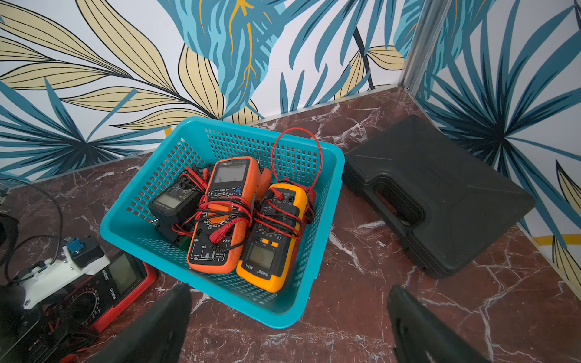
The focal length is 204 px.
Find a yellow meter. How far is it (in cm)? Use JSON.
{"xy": [273, 248], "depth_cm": 28.4}
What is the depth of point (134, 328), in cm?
6.8
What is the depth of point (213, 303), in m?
0.35
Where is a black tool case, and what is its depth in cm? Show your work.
Location: (439, 194)
Edges: (388, 226), (470, 154)
Span in pixels = √((470 - 388)² + (226 - 154)²) = 109 px
True span ≈ 18.5 cm
Distance = focal length × true span / span in pixels = 204 × 18.5 / 109 = 34.6 cm
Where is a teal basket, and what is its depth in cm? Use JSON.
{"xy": [333, 169], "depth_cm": 34.3}
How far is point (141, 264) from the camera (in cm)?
37.0
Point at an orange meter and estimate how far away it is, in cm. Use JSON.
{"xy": [227, 213], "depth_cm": 29.5}
